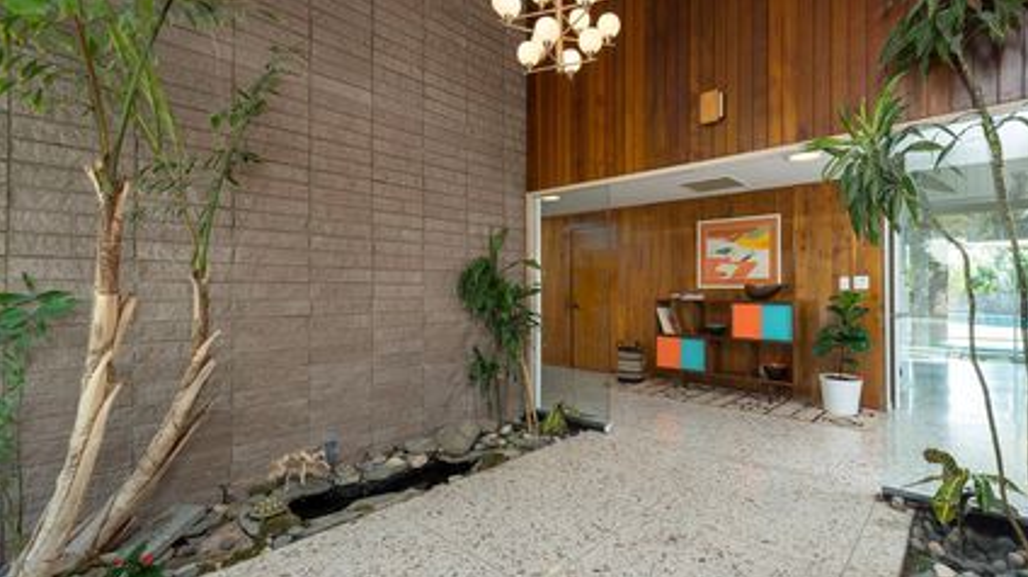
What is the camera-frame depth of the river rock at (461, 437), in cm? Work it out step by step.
Edges: (435, 436), (480, 436)
Physical size parallel to the image plane ≈ 35.1 cm
Apparent size = 480 - 435 = 45 px
Focal length ≈ 450 px
Depth = focal length × physical size / apparent size = 450 × 35.1 / 45 = 351.0 cm
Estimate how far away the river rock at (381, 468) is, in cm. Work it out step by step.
Edges: (362, 473), (407, 464)
Physical size parallel to the image plane ≈ 31.6 cm
Apparent size = √((407 - 362)² + (473 - 464)²) = 46 px
Depth = focal length × physical size / apparent size = 450 × 31.6 / 46 = 309.1 cm
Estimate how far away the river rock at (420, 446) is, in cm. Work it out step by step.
Edges: (400, 448), (436, 446)
Physical size parallel to the image plane ≈ 26.9 cm
Apparent size = √((436 - 400)² + (448 - 446)²) = 36 px
Depth = focal length × physical size / apparent size = 450 × 26.9 / 36 = 336.2 cm
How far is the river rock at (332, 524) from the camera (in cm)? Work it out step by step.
Edges: (302, 531), (363, 513)
Physical size parallel to the image plane ≈ 33.4 cm
Apparent size = √((363 - 302)² + (531 - 513)²) = 64 px
Depth = focal length × physical size / apparent size = 450 × 33.4 / 64 = 234.8 cm
